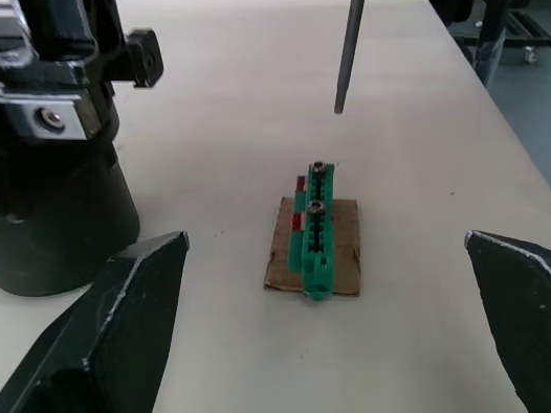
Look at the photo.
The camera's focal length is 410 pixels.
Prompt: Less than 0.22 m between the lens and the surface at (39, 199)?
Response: yes

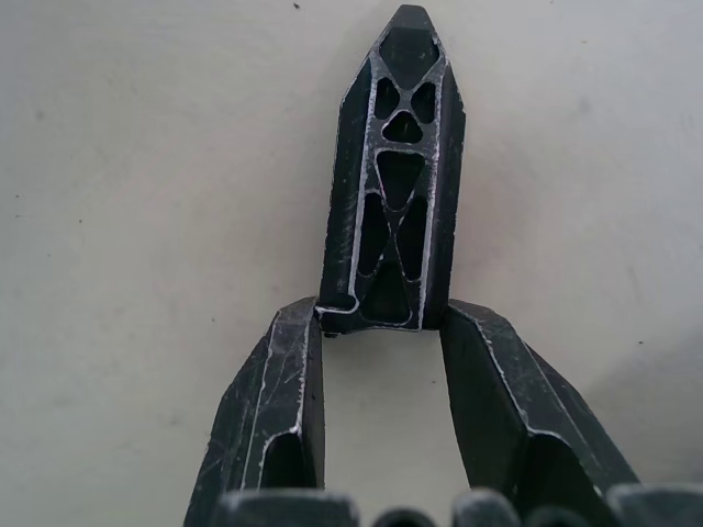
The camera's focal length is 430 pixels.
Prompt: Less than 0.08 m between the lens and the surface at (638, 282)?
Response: no

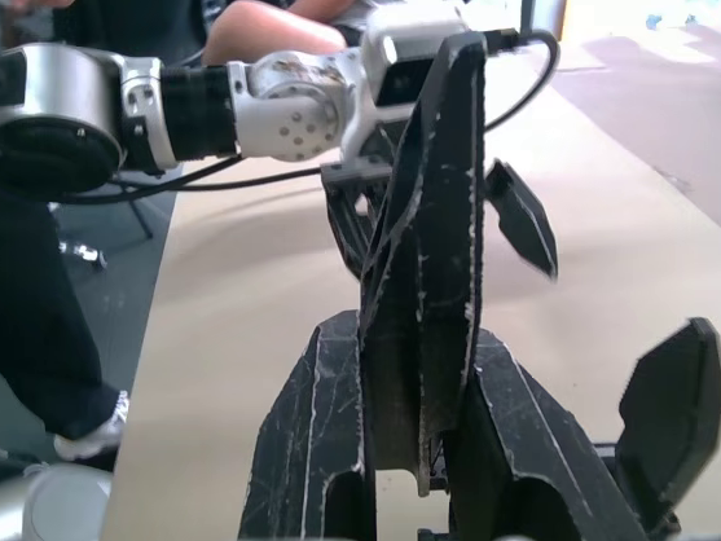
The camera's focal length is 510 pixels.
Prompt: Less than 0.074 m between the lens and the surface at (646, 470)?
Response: no

